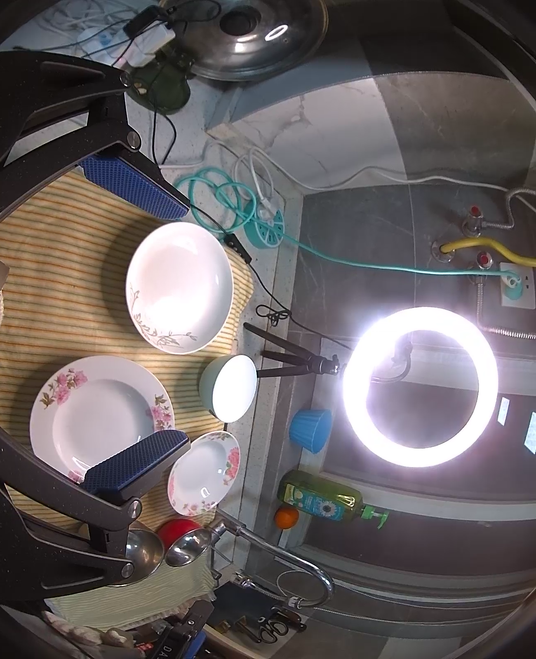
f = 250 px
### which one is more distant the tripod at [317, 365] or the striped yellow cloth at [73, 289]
The tripod.

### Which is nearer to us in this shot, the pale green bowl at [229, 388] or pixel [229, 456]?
The pale green bowl at [229, 388].

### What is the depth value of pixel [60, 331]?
20.9cm.

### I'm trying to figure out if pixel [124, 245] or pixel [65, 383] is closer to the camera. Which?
Pixel [65, 383].

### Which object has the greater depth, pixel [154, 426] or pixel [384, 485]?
Pixel [384, 485].

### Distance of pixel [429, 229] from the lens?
39.2cm.

